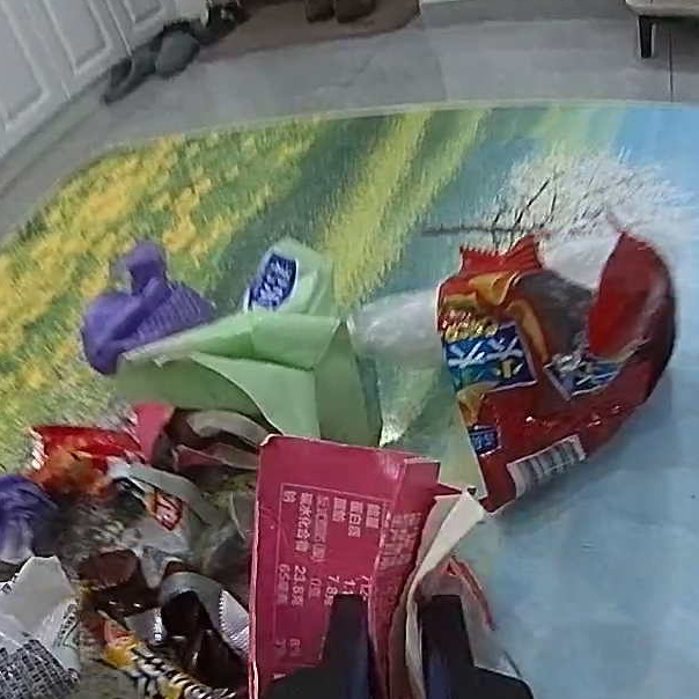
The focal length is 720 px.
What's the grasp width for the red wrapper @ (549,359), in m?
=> 0.062 m
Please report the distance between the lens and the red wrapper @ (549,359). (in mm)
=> 179 mm
